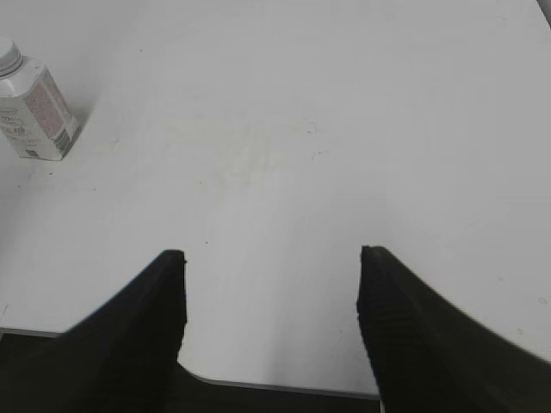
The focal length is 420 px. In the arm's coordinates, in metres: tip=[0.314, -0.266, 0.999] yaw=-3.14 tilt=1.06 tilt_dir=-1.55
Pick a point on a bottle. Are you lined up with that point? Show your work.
Bottle: pixel (39, 125)
Where the gripper would land if lowered vertically: (279, 410)
Error right in the image ≈ -0.215 m
Error up in the image ≈ 0.233 m
Image right, in the arm's axes = (cos(yaw), sin(yaw)) = (cos(-3.14), sin(-3.14)) = (-1.000, -0.002)
Image up, in the arm's axes = (-sin(yaw), cos(yaw)) = (0.002, -1.000)
Move = error right · image right + error up · image up = -0.215 · (-1.000, -0.002) + 0.233 · (0.002, -1.000) = (0.215, -0.233) m
Goal = tip + move = (0.314, -0.266) + (0.215, -0.233) = (0.529, -0.499) m
Distance to move = √(0.215² + (-0.233)²) = 0.317 m
Lined up (within 0.02 m)? 0.317 ≥ 0.02, so no
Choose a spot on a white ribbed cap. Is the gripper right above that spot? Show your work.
White ribbed cap: pixel (10, 55)
Where the gripper would land if lowered vertically: (279, 410)
Error right in the image ≈ -0.223 m
Error up in the image ≈ 0.262 m
Image right, in the arm's axes = (cos(yaw), sin(yaw)) = (cos(-3.14), sin(-3.14)) = (-1.000, -0.002)
Image up, in the arm's axes = (-sin(yaw), cos(yaw)) = (0.002, -1.000)
Move = error right · image right + error up · image up = -0.223 · (-1.000, -0.002) + 0.262 · (0.002, -1.000) = (0.224, -0.262) m
Goal = tip + move = (0.314, -0.266) + (0.224, -0.262) = (0.538, -0.528) m
Distance to move = √(0.224² + (-0.262)²) = 0.345 m
Lined up (within 0.02 m)? 0.345 ≥ 0.02, so no
